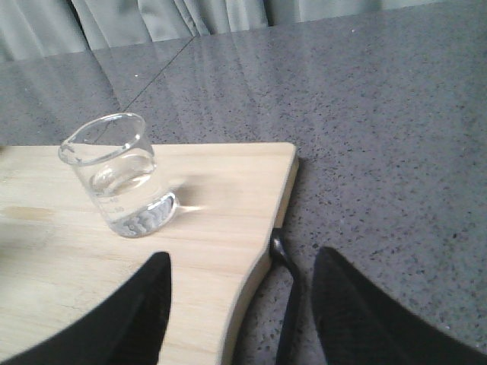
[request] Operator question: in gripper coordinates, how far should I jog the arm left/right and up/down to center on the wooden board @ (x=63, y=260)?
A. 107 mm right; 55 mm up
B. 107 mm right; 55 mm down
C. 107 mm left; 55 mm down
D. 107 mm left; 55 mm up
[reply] C.
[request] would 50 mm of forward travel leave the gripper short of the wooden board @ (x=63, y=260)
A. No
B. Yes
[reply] B.
